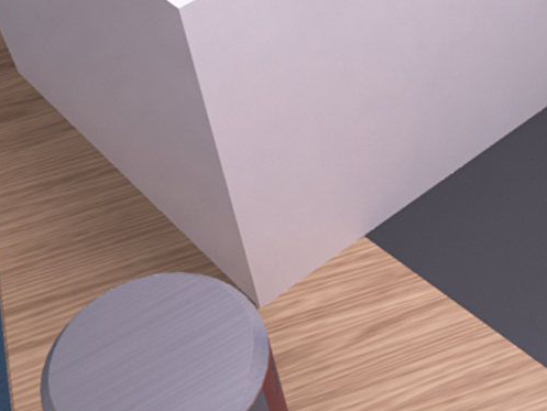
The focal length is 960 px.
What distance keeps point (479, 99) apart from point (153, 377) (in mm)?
247

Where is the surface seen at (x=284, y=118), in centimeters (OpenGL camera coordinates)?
(0.5, 3.6, -39.4)

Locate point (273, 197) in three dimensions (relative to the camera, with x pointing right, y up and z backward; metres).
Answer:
(0.000, 0.003, -0.416)

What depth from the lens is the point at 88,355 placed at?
0.31 metres

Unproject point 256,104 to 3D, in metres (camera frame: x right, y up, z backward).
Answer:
(-0.007, 0.040, -0.379)

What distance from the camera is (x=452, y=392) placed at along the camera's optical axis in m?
0.41

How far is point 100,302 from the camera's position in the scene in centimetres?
32.5

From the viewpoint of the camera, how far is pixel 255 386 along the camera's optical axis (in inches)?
11.63

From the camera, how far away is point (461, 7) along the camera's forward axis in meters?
0.43

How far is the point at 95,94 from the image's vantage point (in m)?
0.49

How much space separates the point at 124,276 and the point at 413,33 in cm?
18.6

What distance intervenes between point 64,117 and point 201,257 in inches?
5.96

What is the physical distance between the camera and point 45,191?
0.53m

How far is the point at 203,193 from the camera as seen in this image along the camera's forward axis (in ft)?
1.40

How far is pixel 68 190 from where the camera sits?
0.53 m
